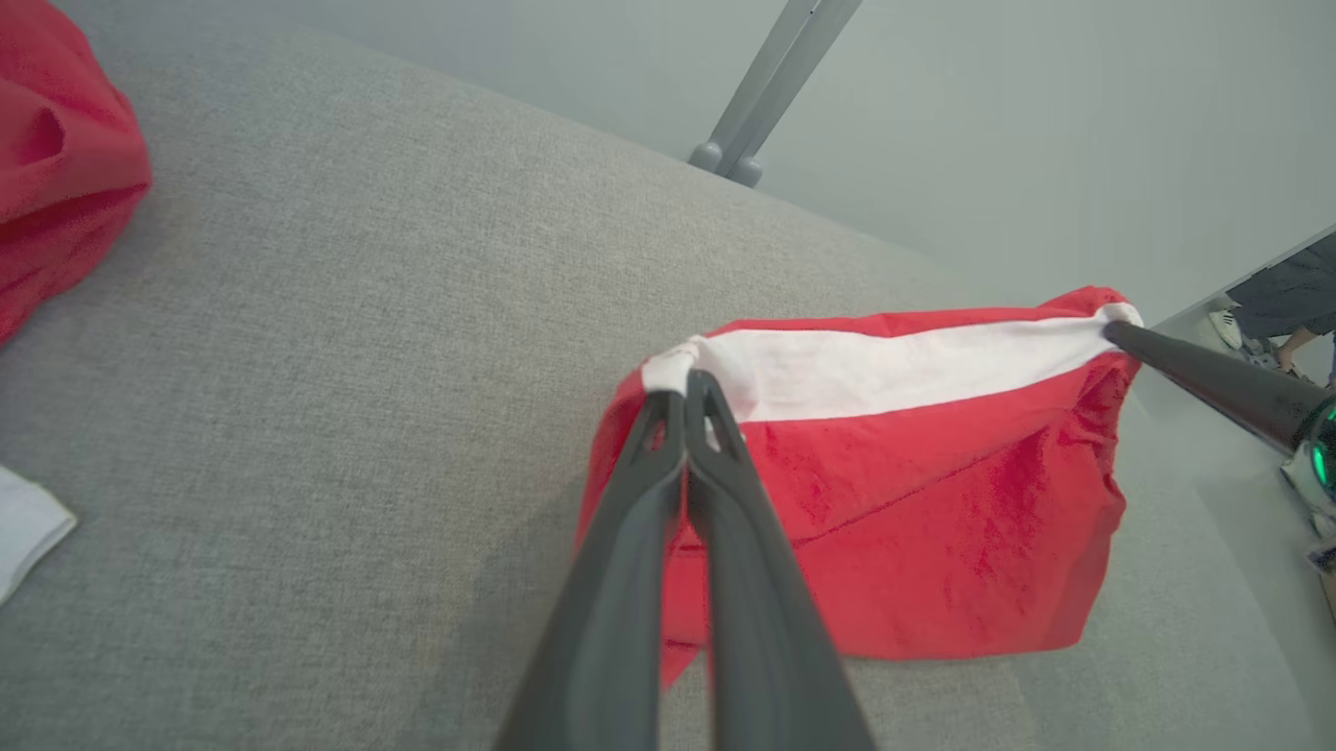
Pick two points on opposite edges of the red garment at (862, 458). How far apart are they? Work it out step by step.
Real size: about 14.9 cm
Endpoints: (849, 319), (882, 658)
Size in the image = sqrt((882 - 849)^2 + (658 - 319)^2) = 341 px
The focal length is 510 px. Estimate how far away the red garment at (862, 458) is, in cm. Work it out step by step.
Depth = focal length * real size / size in the image = 510 * 14.9 / 341 = 22.3 cm
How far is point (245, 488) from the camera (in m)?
0.154
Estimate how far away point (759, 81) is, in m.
0.620
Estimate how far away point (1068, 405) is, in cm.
22.9
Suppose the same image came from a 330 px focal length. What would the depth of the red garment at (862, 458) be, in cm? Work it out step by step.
Depth = focal length * real size / size in the image = 330 * 14.9 / 341 = 14.4 cm
